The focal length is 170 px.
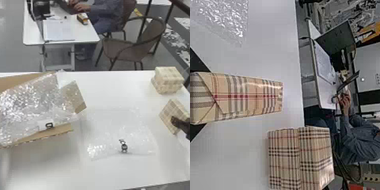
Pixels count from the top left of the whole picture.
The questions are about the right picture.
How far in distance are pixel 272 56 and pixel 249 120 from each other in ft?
0.59

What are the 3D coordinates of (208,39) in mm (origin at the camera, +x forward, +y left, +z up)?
(250, 113, 83)

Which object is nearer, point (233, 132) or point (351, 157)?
point (233, 132)

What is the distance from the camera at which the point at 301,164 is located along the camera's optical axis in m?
0.29

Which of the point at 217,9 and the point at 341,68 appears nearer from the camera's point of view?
the point at 217,9

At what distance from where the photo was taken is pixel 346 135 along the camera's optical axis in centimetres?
155.2

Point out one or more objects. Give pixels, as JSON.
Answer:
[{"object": "plaid box", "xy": [241, 95]}]

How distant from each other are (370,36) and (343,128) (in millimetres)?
5613

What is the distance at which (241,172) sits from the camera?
0.856ft

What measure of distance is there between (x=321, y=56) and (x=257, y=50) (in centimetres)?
94.0

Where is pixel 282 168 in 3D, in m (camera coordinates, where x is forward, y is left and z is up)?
(0.298, 0.005, -0.128)

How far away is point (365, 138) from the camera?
1.60m

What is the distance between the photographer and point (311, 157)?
0.28 metres

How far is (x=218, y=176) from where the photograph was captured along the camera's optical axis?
0.740 ft

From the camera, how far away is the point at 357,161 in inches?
66.75

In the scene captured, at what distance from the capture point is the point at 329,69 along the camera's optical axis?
4.517 ft

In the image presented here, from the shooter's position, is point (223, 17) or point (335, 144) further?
point (335, 144)

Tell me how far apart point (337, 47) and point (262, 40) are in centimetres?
108.8
